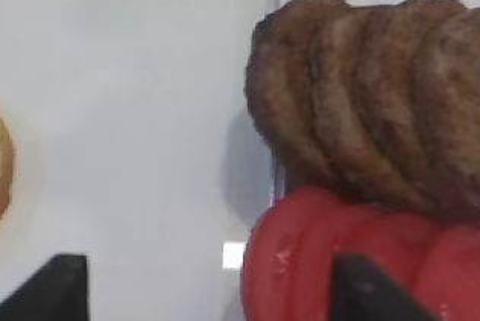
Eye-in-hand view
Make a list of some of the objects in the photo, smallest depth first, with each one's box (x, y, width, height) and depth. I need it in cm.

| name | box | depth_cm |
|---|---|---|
| red tomato slice | [345, 213, 96, 76] | 28.1 |
| brown burger patty | [311, 8, 120, 203] | 28.5 |

